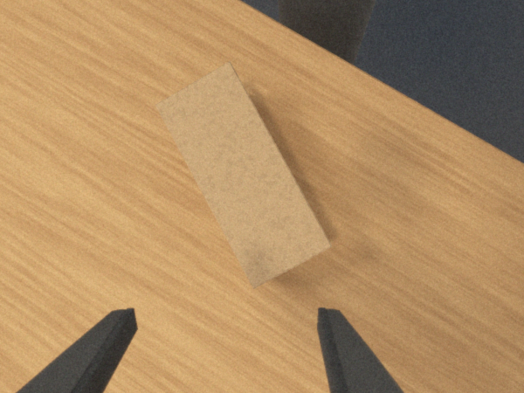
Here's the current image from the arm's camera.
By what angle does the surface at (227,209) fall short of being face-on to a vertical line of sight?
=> 0°.
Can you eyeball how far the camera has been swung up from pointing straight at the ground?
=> 8°.
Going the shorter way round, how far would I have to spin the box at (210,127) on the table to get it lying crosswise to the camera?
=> 62°.
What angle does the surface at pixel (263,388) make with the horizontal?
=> 0°.
